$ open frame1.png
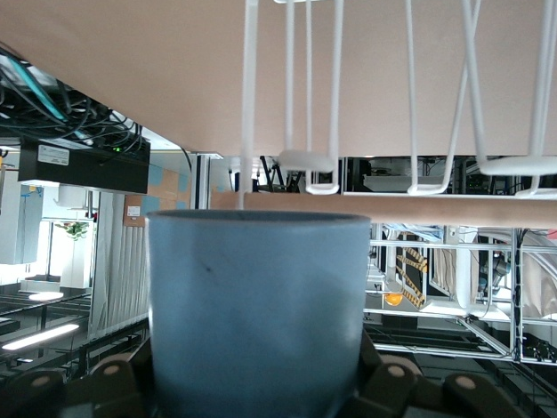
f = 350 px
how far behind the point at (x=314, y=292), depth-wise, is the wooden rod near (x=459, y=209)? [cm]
6.3
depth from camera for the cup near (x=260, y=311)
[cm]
9.1
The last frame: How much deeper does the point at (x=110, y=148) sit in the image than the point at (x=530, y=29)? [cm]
38.6
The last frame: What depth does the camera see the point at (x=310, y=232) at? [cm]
9.3
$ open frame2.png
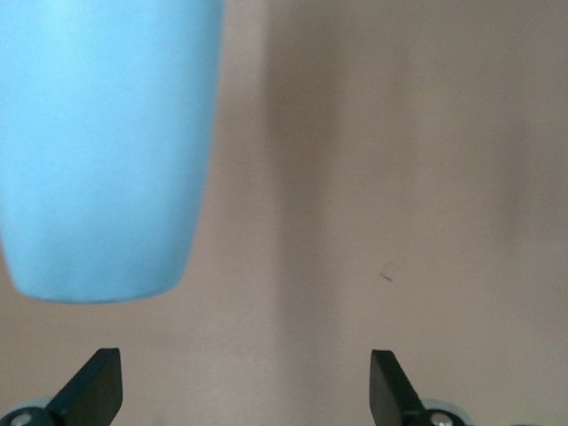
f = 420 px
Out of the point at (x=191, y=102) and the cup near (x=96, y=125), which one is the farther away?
point at (x=191, y=102)
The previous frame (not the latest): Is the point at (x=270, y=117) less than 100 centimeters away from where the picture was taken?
Yes
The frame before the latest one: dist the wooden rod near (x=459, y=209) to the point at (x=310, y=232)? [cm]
10.0
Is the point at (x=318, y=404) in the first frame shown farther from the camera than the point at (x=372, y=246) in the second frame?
No
